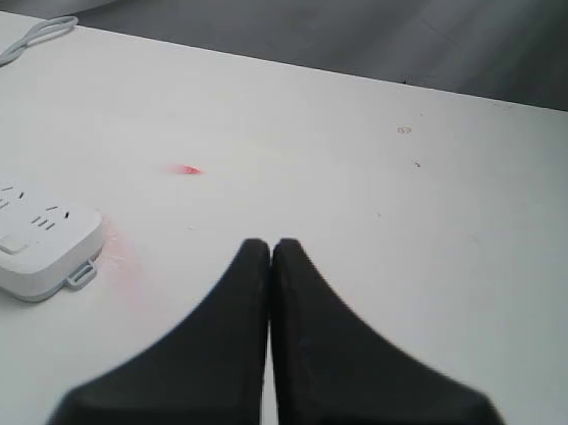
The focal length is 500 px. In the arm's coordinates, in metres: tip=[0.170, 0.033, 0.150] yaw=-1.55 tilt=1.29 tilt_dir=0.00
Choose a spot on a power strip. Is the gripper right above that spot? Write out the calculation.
Power strip: pixel (28, 242)
Spot straight below the gripper: below the image
Gap right in the image ≈ -0.137 m
Gap up in the image ≈ 0.152 m
Image right, in the arm's axes = (cos(yaw), sin(yaw)) = (cos(-1.55), sin(-1.55)) = (0.021, -1.000)
Image up, in the arm's axes = (-sin(yaw), cos(yaw)) = (1.000, 0.021)
Move = gap right · image right + gap up · image up = -0.137 · (0.021, -1.000) + 0.152 · (1.000, 0.021) = (0.149, 0.140) m
Goal = tip + move = (0.170, 0.033) + (0.149, 0.140) = (0.319, 0.173) m
Length of the move = √(0.149² + 0.140²) = 0.204 m
Lined up (within 0.02 m)? 0.204 ≥ 0.02, so no
